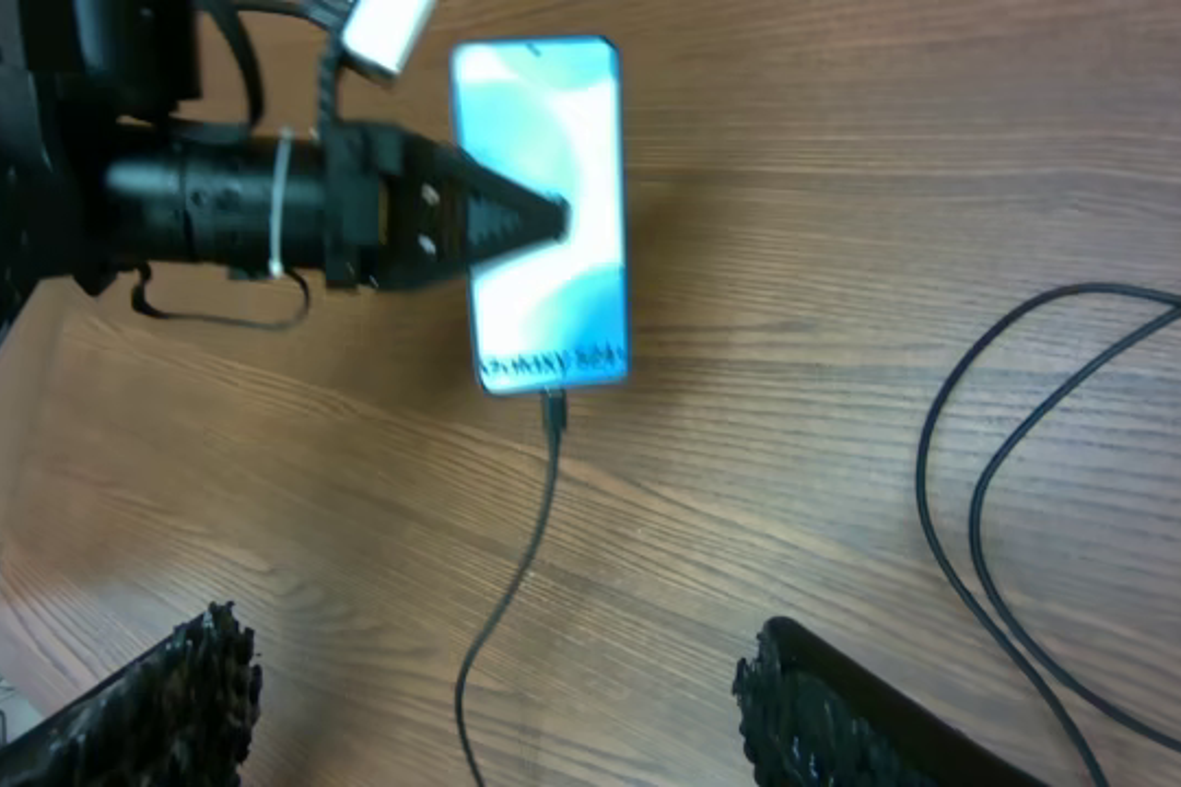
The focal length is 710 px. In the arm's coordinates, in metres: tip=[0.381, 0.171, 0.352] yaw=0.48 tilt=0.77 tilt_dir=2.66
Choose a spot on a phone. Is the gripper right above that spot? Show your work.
Phone: pixel (534, 84)
Where the gripper would land: (816, 553)
Gap right in the picture ≈ -0.080 m
Gap up in the picture ≈ 0.205 m
Picture right, in the arm's axes = (cos(yaw), sin(yaw)) = (cos(0.48), sin(0.48)) = (0.887, 0.462)
Picture up, in the arm's axes = (-sin(yaw), cos(yaw)) = (-0.462, 0.887)
Move = gap right * picture right + gap up * picture up = -0.080 * (0.887, 0.462) + 0.205 * (-0.462, 0.887) = (-0.166, 0.145) m
Goal = tip + move = (0.381, 0.171) + (-0.166, 0.145) = (0.215, 0.316) m
Distance to move = sqrt((-0.166)^2 + 0.145^2) = 0.220 m
Lined up (within 0.02 m)? 0.220 >= 0.02, so no
